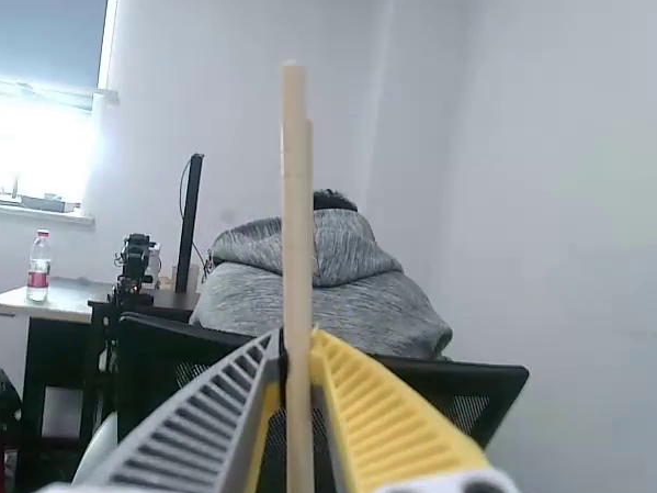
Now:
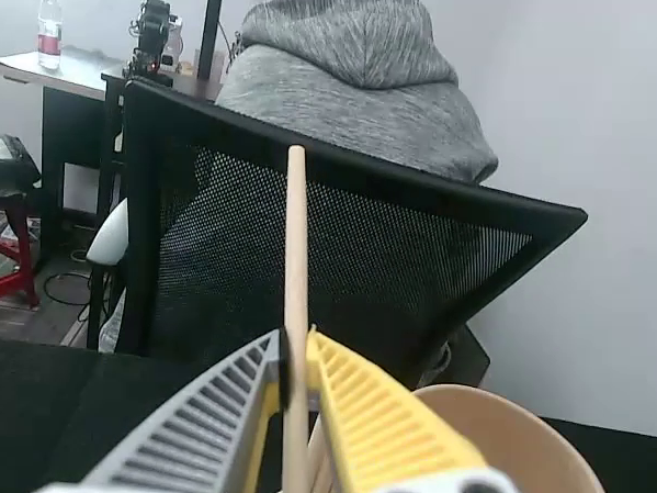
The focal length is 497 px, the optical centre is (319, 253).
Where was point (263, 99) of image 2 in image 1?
[235, 308]
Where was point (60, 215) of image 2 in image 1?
[39, 445]
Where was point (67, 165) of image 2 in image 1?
[48, 389]
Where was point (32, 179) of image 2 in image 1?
[13, 409]
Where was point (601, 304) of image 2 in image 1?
[589, 456]
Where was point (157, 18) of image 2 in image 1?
[138, 248]
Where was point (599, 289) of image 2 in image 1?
[583, 440]
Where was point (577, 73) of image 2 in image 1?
[507, 245]
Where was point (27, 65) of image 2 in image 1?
[17, 300]
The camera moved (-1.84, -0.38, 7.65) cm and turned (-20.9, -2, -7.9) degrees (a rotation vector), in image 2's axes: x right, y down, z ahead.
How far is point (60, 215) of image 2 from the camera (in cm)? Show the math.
Match in image 1: (39, 445)
Lens distortion: small
With the camera's turn undone = (39, 445) rotated by (20.9, 2, 7.9) degrees = (66, 218)
Parallax in x = 66 - 60 = 6 px, too small to triangulate
Depth by eye ~ 186.1 cm
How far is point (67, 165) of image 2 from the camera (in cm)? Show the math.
Match in image 1: (48, 389)
Lens distortion: small
With the camera's turn undone = (48, 389) rotated by (20.9, 2, 7.9) degrees = (72, 168)
Parallax in x = 72 - 67 = 5 px, too small to triangulate
Depth by eye ~ 186.5 cm
